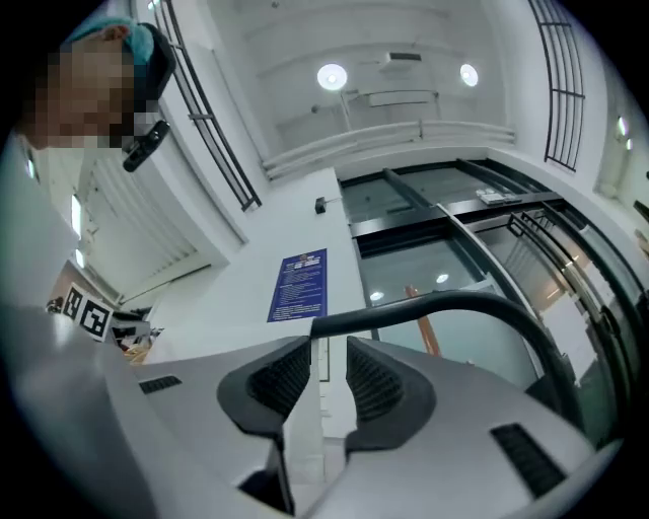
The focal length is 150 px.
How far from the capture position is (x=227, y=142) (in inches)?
60.58

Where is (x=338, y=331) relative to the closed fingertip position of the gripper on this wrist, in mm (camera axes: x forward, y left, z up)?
(38, -17, -17)

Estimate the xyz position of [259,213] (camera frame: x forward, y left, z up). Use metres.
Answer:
(1.938, 0.944, 0.653)

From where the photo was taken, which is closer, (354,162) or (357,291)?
(357,291)

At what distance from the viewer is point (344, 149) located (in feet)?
8.27

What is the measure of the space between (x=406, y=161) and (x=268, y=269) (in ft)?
10.38

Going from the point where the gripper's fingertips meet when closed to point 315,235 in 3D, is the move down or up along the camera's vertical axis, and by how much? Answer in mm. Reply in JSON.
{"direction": "up", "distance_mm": 230}

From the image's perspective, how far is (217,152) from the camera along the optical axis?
4.667 feet

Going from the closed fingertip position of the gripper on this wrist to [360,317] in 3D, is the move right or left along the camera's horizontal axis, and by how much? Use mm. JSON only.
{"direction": "right", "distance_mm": 41}

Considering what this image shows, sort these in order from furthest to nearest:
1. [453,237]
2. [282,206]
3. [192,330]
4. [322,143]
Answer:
[322,143], [282,206], [453,237], [192,330]

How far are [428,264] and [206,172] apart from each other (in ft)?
6.46

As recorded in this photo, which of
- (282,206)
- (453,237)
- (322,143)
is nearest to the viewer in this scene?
(453,237)

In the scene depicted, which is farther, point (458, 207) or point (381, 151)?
point (381, 151)

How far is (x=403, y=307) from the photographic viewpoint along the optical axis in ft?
0.49

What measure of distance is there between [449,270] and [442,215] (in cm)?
53.0

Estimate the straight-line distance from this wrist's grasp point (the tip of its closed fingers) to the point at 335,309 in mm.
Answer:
526

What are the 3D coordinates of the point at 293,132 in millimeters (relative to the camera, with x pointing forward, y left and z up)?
(2717, 758, 2807)

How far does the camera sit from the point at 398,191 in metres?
2.18

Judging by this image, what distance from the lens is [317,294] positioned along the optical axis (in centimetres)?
69.0

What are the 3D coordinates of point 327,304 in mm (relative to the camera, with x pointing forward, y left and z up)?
(638, 6, -185)

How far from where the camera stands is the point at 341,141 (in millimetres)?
2476

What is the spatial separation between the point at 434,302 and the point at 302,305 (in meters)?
0.59

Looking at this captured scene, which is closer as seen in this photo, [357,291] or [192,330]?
[357,291]

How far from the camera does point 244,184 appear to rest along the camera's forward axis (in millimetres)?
1928

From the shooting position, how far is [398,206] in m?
1.91

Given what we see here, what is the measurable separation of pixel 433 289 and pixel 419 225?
0.59 meters

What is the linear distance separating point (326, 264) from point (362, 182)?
2.61 metres
